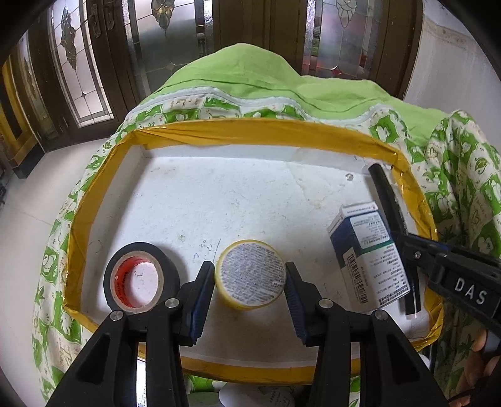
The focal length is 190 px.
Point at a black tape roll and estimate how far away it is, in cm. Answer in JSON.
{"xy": [141, 278], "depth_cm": 13.0}
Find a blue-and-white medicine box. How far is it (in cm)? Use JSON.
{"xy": [369, 254], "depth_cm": 10.7}
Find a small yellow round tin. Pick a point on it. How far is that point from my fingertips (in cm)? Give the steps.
Where the fingertips would meet: at (247, 265), depth ~ 13.1 cm
Small yellow round tin: at (250, 274), depth ~ 10.1 cm
Ahead = object depth - fingertip depth = 10.1 - 13.1 = -3.0 cm
Right of the fingertips ~ 0.2 cm
Down from the fingertips ~ -0.3 cm
Total distance = sqrt(ahead**2 + right**2 + down**2) = sqrt((-3.0)**2 + 0.2**2 + (-0.3)**2) = 3.0 cm
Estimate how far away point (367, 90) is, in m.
0.252
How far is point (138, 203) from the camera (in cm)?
16.7
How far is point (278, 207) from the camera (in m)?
0.165
